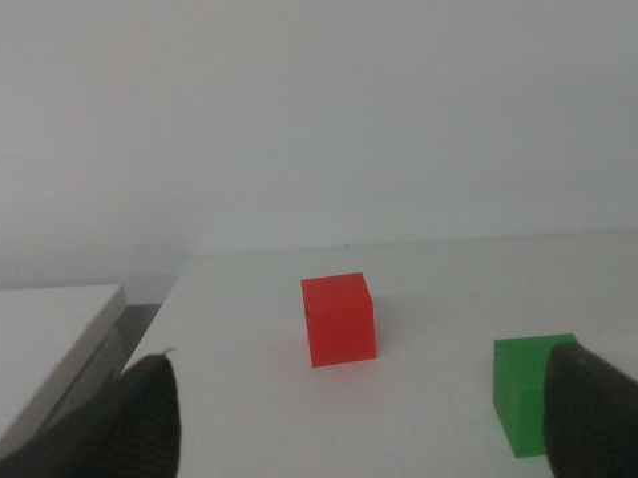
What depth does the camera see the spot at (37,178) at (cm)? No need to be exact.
63
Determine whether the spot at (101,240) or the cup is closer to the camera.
No cup in view.
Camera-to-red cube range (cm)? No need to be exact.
43
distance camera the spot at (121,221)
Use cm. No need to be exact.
64
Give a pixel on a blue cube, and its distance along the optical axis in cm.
No blue cube in view.
